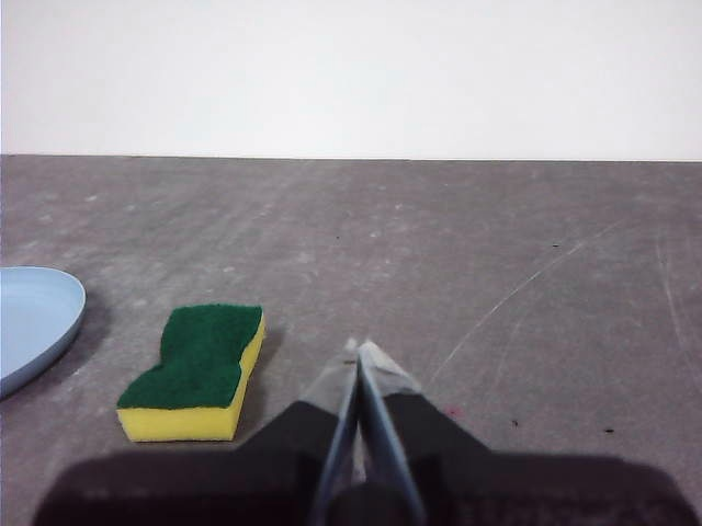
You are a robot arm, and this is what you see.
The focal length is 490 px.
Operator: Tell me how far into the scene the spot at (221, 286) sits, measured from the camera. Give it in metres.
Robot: 0.462 metres.
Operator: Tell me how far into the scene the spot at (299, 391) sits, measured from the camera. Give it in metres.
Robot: 0.335 metres.
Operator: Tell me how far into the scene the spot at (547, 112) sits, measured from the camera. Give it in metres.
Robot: 0.724 metres.
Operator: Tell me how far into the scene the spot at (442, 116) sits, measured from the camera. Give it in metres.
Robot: 0.750 metres.
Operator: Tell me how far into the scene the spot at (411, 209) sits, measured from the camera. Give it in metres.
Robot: 0.605 metres.
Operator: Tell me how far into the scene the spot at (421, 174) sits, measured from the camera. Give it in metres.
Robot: 0.722 metres.
